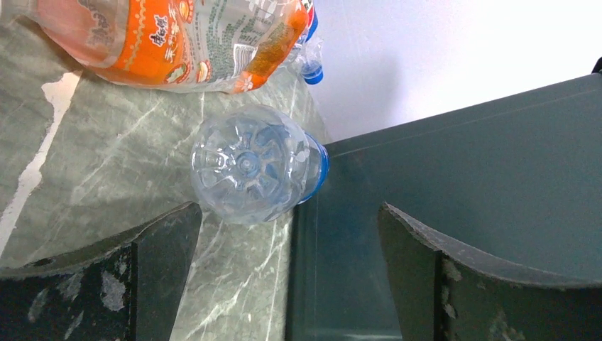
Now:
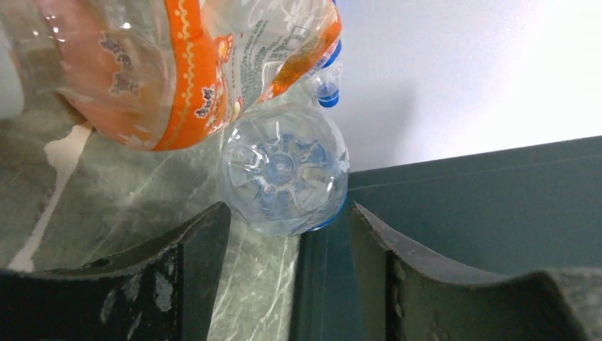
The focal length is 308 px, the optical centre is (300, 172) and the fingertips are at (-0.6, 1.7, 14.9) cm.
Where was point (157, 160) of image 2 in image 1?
[141, 111]
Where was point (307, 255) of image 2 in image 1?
[300, 218]
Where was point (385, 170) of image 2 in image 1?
[375, 133]
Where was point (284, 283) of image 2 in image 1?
[278, 241]
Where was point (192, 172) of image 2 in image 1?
[174, 126]
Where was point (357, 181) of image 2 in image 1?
[346, 146]
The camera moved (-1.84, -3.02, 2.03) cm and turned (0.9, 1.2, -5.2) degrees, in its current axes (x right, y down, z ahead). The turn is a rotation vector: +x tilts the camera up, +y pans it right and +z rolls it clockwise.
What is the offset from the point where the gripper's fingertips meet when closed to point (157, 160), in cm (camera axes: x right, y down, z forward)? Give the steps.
In image 1: (141, 111)
Lens distortion: small
With the camera's turn undone = (141, 111) rotated by (-0.9, -1.2, 5.2) degrees = (139, 101)
Shift in y = 101 - 160 = -59 px
Pixels from centre = 101 - 172 = -71 px
Depth = (focal length * move down - pixels from centre * move ahead) / shift = (308 * (-3.02) - (-71) * 2.03) / (-59) = (-930.16 - (-144.13)) / (-59) = -786.03 / (-59) = 13.3 cm
Right of the camera = (x - centre x) * depth / focal length = (157 - 300) * 13.3 / 308 = -6.2 cm
Down from the camera = (y - centre y) * depth / focal length = (160 - 172) * 13.3 / 308 = -0.5 cm
From the fingertips = (right, down, depth) - fingertips = (-6.2, -0.5, 13.3) - (-0.6, 1.7, 14.9) = (-5.6, -2.2, -1.6) cm
Between the fingers? no
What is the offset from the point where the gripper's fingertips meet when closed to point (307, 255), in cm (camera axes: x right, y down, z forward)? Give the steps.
In image 1: (300, 218)
Lens distortion: small
With the camera's turn undone = (300, 218) rotated by (-0.9, -1.2, 5.2) degrees = (289, 222)
Shift in y = 222 - 255 = -33 px
Pixels from centre = 222 - 172 = 50 px
Depth = (focal length * move down - pixels from centre * move ahead) / shift = (308 * (-3.02) - 50 * 2.03) / (-33) = (-930.16 - 101.5) / (-33) = -1031.66 / (-33) = 31.3 cm
Right of the camera = (x - centre x) * depth / focal length = (307 - 300) * 31.3 / 308 = 0.7 cm
Down from the camera = (y - centre y) * depth / focal length = (255 - 172) * 31.3 / 308 = 8.4 cm
From the fingertips = (right, down, depth) - fingertips = (0.7, 8.4, 31.3) - (-0.6, 1.7, 14.9) = (1.3, 6.7, 16.4) cm
Between the fingers? no
